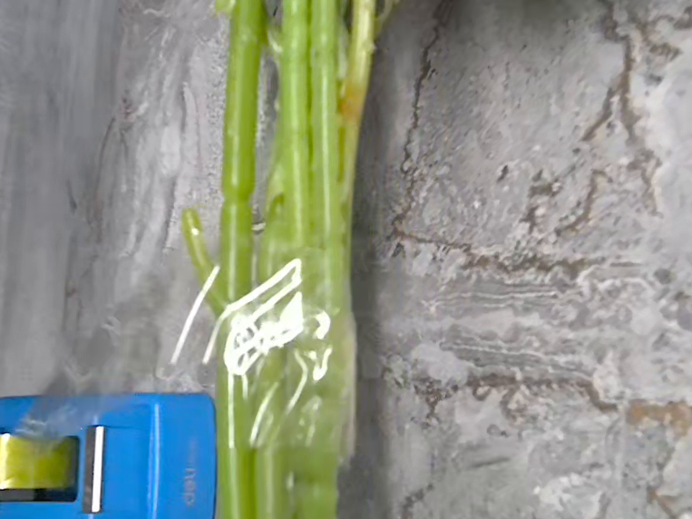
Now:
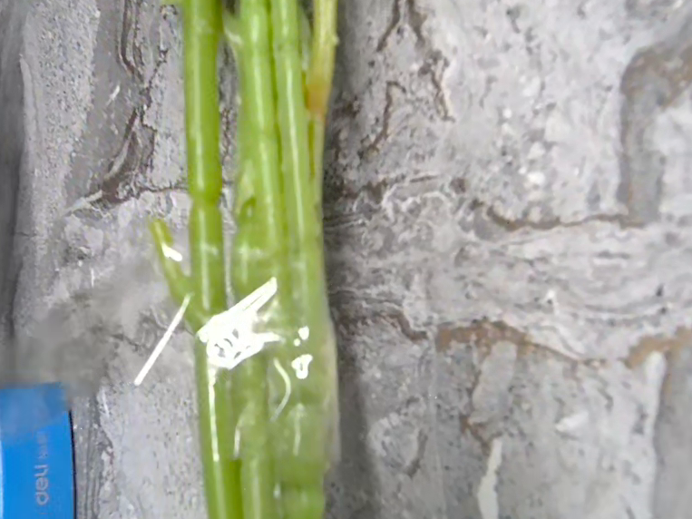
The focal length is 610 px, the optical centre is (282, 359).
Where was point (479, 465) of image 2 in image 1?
out of view
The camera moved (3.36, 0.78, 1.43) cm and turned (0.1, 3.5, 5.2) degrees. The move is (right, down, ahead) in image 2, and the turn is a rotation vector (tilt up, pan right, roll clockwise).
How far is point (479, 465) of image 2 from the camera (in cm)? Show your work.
Match in image 1: out of view, so can't triangulate
Estimated depth ≈ 10.5 cm
